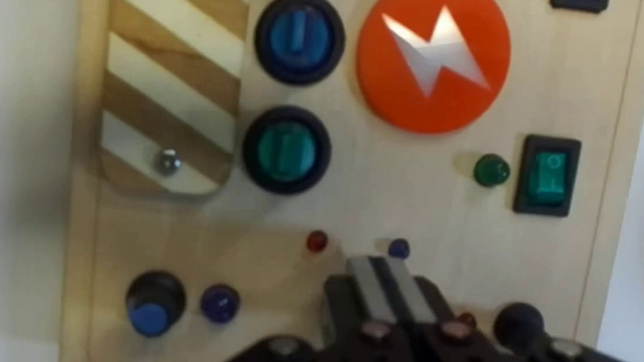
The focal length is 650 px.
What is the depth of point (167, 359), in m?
0.175
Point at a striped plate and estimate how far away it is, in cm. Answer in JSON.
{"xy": [171, 46], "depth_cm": 15.5}
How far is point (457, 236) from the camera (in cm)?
17.5
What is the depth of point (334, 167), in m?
0.169
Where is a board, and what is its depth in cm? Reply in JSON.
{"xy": [388, 191], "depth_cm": 17.1}
